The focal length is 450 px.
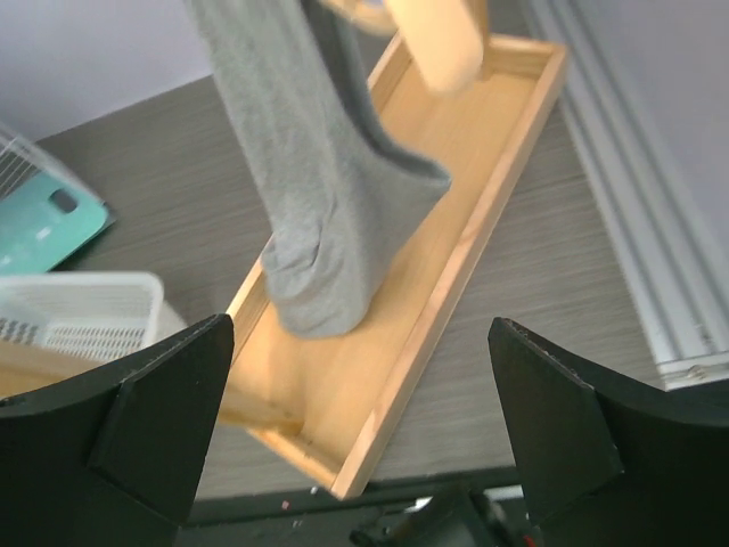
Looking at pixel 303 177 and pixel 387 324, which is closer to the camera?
pixel 303 177

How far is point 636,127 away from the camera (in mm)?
555

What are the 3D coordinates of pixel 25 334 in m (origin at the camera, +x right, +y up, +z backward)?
(-0.523, -0.095, -0.678)

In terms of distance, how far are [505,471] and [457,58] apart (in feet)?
1.345

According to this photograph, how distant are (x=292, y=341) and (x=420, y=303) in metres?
0.168

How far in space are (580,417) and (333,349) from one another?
463mm

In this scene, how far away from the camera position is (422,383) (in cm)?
49.6

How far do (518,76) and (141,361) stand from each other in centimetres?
62.6

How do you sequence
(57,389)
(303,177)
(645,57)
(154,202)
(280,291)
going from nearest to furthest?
(57,389) < (303,177) < (280,291) < (645,57) < (154,202)

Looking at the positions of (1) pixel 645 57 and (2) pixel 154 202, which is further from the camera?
(2) pixel 154 202

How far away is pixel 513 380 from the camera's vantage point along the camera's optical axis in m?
0.126

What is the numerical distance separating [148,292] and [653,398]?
0.560 meters

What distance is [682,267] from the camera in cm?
47.5

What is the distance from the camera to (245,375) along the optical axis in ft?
1.840

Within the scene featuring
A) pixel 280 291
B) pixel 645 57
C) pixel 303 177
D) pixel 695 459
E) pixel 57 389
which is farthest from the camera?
pixel 645 57

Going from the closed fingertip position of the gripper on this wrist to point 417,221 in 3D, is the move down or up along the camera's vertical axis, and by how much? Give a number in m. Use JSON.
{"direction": "up", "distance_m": 0.063}

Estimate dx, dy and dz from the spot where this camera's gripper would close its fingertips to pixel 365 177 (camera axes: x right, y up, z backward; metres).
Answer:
(0.002, 0.083, -0.154)

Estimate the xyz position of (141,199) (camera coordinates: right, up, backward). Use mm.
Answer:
(-381, 124, -753)

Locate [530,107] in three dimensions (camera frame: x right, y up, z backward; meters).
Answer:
(0.194, 0.195, -0.523)

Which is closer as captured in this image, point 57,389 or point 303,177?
point 57,389

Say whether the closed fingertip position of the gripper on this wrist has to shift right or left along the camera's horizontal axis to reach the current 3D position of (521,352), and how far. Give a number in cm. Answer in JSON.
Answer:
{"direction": "right", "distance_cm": 4.5}

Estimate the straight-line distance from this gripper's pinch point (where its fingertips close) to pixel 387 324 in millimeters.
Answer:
382

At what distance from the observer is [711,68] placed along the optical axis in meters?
0.425

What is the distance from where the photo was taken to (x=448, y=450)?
1.519 ft

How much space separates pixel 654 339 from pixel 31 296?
80.5 cm

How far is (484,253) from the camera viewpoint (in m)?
0.529

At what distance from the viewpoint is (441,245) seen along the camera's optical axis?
54.5cm
